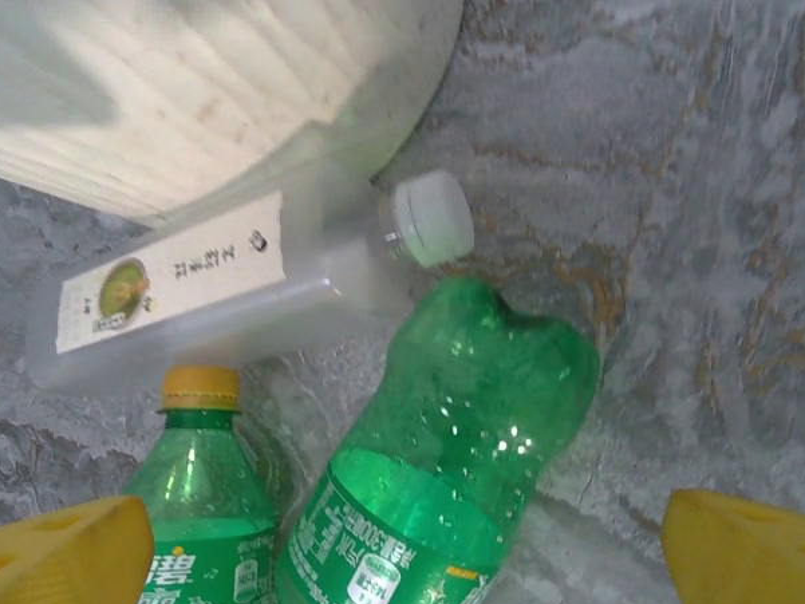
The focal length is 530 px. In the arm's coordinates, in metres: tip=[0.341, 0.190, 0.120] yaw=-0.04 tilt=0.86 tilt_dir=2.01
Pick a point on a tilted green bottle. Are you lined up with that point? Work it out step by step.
Tilted green bottle: pixel (441, 457)
Going straight down, the gripper lands at: (504, 506)
Offset right in the picture ≈ -0.013 m
Offset up in the picture ≈ 0.013 m
Picture right, in the arm's axes = (cos(yaw), sin(yaw)) = (cos(-0.04), sin(-0.04)) = (0.999, -0.040)
Picture up, in the arm's axes = (-sin(yaw), cos(yaw)) = (0.040, 0.999)
Move = offset right × picture right + offset up × picture up = -0.013 × (0.999, -0.040) + 0.013 × (0.040, 0.999) = (-0.012, 0.014) m
New position = tip + move = (0.341, 0.190) + (-0.012, 0.014) = (0.329, 0.204) m
Distance to move = √((-0.012)² + 0.014²) = 0.018 m
Lined up (within 0.02 m)? 0.018 < 0.02, so yes
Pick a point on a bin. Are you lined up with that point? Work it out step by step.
Bin: pixel (214, 94)
Going straight down, the gripper lands at: (504, 506)
Offset right in the picture ≈ -0.066 m
Offset up in the picture ≈ 0.120 m
Picture right, in the arm's axes = (cos(yaw), sin(yaw)) = (cos(-0.04), sin(-0.04)) = (0.999, -0.040)
Picture up, in the arm's axes = (-sin(yaw), cos(yaw)) = (0.040, 0.999)
Move = offset right × picture right + offset up × picture up = -0.066 × (0.999, -0.040) + 0.120 × (0.040, 0.999) = (-0.061, 0.123) m
New position = tip + move = (0.341, 0.190) + (-0.061, 0.123) = (0.280, 0.313) m
Distance to move = √((-0.061)² + 0.123²) = 0.137 m
Lined up (within 0.02 m)? 0.137 ≥ 0.02, so no
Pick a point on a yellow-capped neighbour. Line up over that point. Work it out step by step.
Yellow-capped neighbour: pixel (206, 537)
Going straight down, the gripper lands at: (504, 506)
Offset right in the picture ≈ -0.104 m
Offset up in the picture ≈ -0.011 m
Picture right, in the arm's axes = (cos(yaw), sin(yaw)) = (cos(-0.04), sin(-0.04)) = (0.999, -0.040)
Picture up, in the arm's axes = (-sin(yaw), cos(yaw)) = (0.040, 0.999)
Move = offset right × picture right + offset up × picture up = -0.104 × (0.999, -0.040) + (-0.011) × (0.040, 0.999) = (-0.104, -0.007) m
New position = tip + move = (0.341, 0.190) + (-0.104, -0.007) = (0.237, 0.183) m
Distance to move = √((-0.104)² + (-0.007)²) = 0.104 m
Lined up already (within 0.02 m)? 0.104 ≥ 0.02, so no
